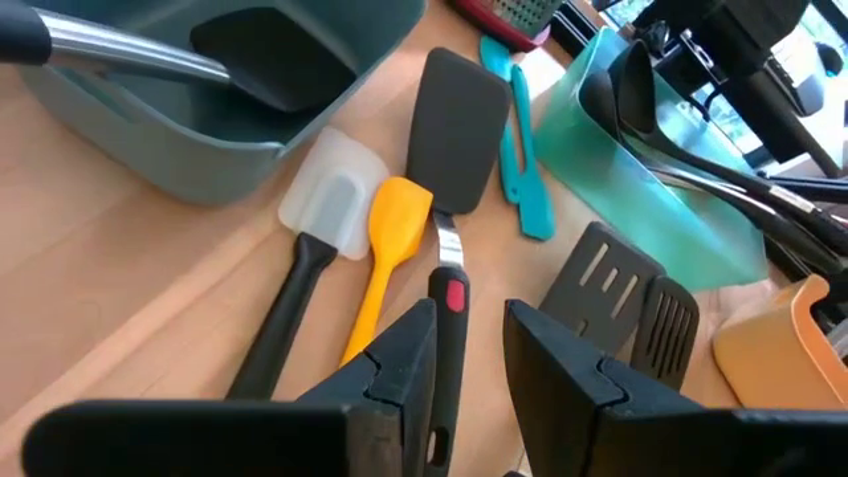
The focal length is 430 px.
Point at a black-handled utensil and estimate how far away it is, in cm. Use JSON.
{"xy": [260, 370], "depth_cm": 20.5}
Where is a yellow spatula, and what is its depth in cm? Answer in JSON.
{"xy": [402, 199], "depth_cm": 29.0}
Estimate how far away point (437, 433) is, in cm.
23.0
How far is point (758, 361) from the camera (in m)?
0.37
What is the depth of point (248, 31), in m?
0.28
